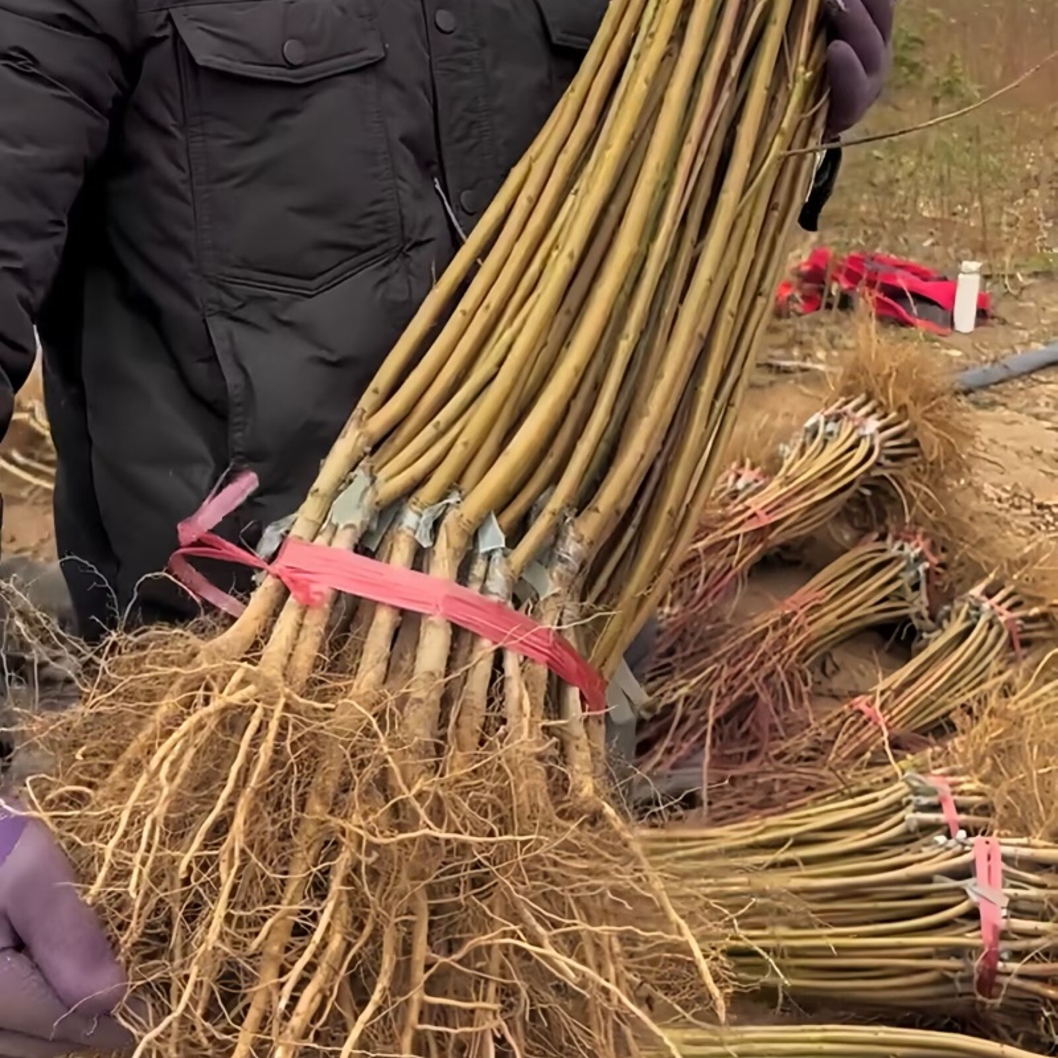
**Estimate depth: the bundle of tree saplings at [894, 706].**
~3.46 m.

